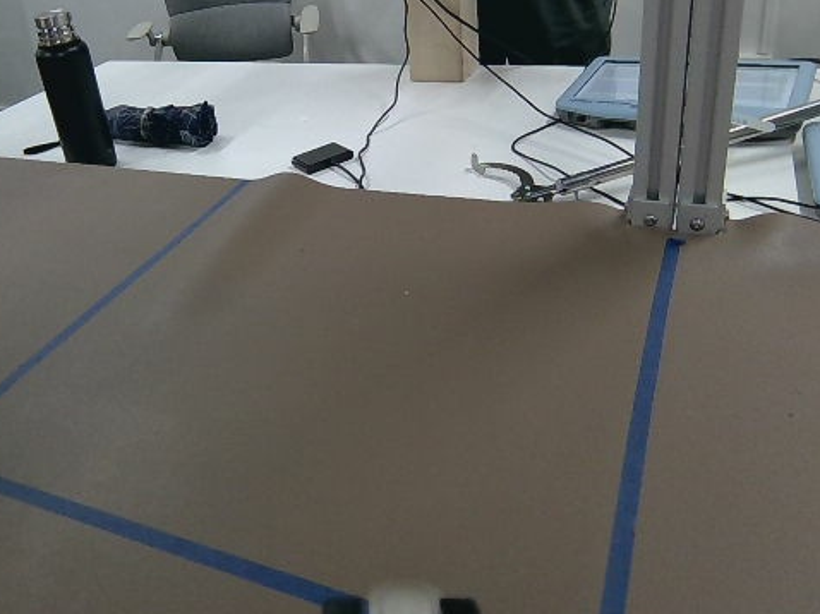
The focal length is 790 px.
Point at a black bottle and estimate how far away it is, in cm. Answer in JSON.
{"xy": [69, 83], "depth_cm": 107.5}
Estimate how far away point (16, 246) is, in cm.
73.3
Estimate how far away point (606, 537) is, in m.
0.374
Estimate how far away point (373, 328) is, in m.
0.547
